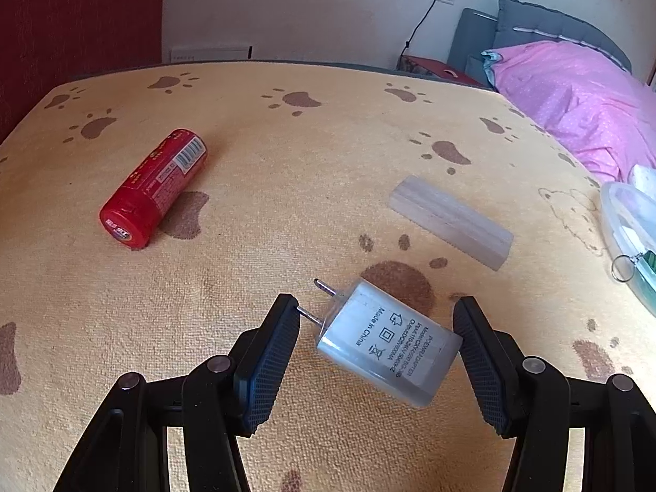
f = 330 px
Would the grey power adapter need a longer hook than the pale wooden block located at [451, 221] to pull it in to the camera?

No

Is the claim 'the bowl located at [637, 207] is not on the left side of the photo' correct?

Yes

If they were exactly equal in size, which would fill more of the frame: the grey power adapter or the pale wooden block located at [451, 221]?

The grey power adapter

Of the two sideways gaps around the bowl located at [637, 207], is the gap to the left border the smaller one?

No

